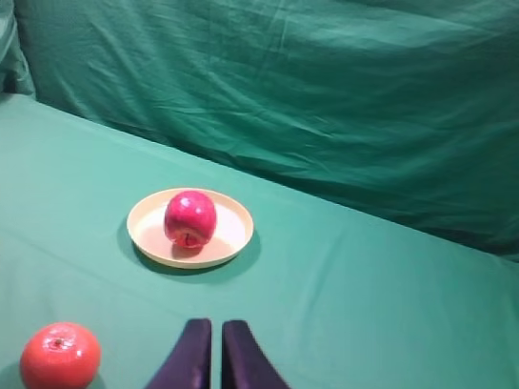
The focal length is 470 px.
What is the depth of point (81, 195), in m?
0.756
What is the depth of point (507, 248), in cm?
74.3
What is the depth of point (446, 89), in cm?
66.0
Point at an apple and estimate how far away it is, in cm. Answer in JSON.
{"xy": [60, 357], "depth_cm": 43.4}
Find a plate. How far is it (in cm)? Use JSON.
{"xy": [234, 231], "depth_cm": 70.0}
